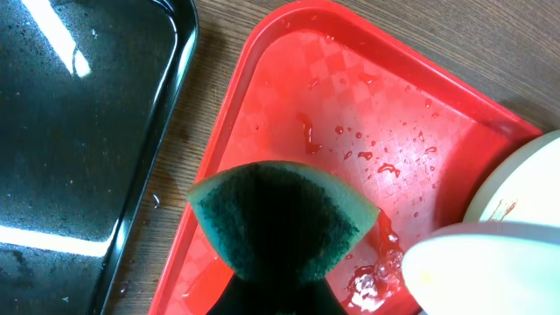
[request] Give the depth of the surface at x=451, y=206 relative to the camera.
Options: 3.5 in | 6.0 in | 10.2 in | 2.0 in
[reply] 10.2 in
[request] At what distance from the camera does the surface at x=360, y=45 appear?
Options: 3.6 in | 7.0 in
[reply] 7.0 in
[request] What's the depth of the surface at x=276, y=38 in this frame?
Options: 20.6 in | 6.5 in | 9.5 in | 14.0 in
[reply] 6.5 in
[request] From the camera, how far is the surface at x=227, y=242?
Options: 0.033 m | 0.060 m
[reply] 0.060 m
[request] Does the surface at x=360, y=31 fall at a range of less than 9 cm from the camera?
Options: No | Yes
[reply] No
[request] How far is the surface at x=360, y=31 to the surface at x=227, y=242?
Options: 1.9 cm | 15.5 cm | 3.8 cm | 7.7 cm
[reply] 15.5 cm
